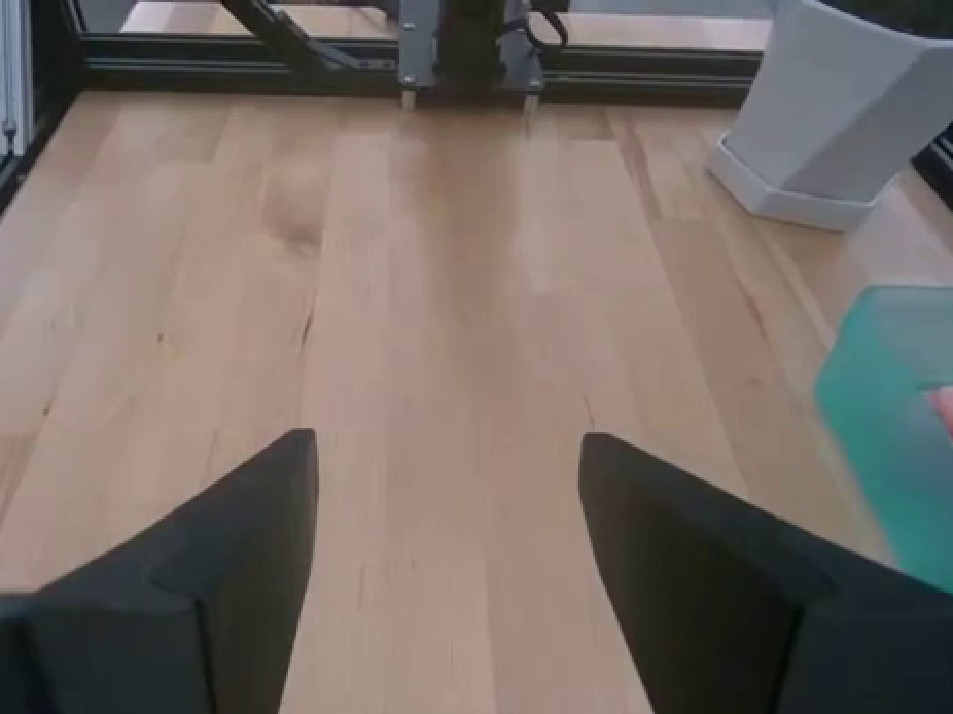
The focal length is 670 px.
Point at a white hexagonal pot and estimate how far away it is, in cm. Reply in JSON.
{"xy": [865, 89], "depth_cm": 40.8}
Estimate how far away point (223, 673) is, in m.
0.07
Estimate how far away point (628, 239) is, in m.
0.48
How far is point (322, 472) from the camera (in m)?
0.35
